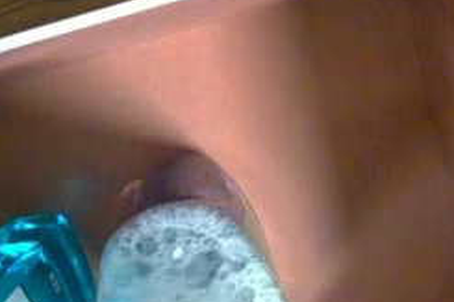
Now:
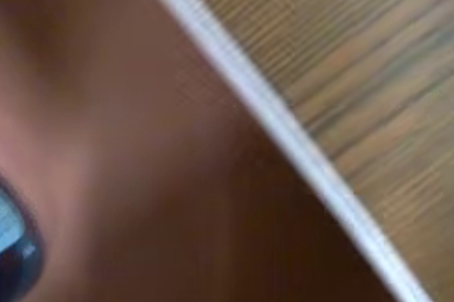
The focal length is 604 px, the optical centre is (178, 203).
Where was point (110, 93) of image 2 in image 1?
[374, 231]
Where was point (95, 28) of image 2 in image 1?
[388, 183]
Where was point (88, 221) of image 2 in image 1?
out of view
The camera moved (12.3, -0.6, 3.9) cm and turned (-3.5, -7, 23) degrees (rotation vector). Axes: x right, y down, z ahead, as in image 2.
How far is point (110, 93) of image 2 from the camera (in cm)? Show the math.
Same point in image 1: (374, 231)
Lens distortion: small
Without the rotation = (374, 231) rotated by (3.5, 7, -23) degrees = (446, 97)
Parallax in x = 446 - 110 = 336 px
Pixels from centre = 446 - 178 = 268 px
Depth = (focal length * move right - pixels from centre * move ahead) / parallax = (604 * 12.3 - 268 * 3.9) / 336 = (7429.2 - 1045.2) / 336 = 6384 / 336 = 19.0 cm
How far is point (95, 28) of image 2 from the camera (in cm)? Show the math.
Same point in image 1: (388, 183)
Lens distortion: small
Without the rotation = (388, 183) rotated by (3.5, 7, -23) degrees = (441, 44)
Parallax in x = 441 - 95 = 346 px
Pixels from centre = 441 - 178 = 263 px
Depth = (focal length * move right - pixels from centre * move ahead) / parallax = (604 * 12.3 - 263 * 3.9) / 346 = (7429.2 - 1025.7) / 346 = 6403.5 / 346 = 18.5 cm
